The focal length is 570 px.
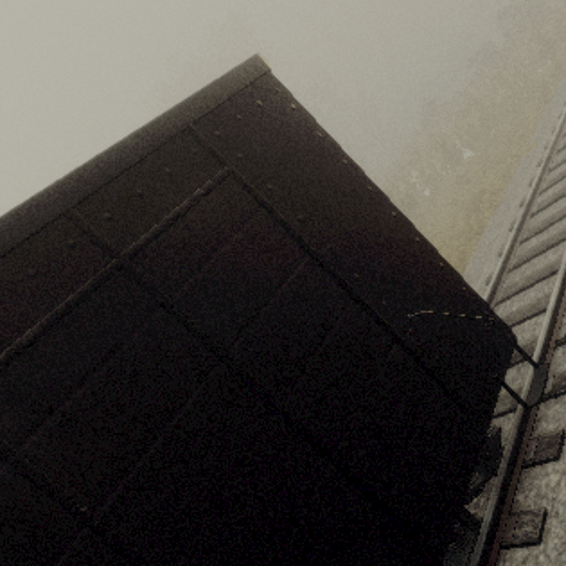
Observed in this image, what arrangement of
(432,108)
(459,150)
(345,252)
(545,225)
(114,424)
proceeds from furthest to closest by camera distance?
(432,108) → (459,150) → (545,225) → (345,252) → (114,424)

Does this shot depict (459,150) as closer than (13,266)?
No

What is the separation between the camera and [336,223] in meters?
5.04

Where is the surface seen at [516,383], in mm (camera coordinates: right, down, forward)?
(3049, 1347, 7414)

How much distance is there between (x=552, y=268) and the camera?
9.23 metres

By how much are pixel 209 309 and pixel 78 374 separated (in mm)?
1012

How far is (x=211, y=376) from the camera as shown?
3.63 metres

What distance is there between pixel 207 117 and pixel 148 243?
142cm

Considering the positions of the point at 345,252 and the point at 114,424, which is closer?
the point at 114,424

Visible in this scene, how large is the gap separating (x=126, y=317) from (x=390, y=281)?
2467 mm

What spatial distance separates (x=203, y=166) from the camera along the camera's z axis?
14.7ft

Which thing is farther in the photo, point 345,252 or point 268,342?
point 345,252

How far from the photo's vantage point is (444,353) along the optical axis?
5.03m

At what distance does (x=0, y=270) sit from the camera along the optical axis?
3.24 meters

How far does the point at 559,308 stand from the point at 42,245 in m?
6.91

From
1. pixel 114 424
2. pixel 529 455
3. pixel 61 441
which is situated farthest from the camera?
pixel 529 455

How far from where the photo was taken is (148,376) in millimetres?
3400

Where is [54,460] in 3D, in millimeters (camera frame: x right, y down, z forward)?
(-1189, 932, 2881)

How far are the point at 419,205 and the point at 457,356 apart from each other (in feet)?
68.5

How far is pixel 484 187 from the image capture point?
18665 millimetres

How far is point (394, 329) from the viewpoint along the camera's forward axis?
189 inches
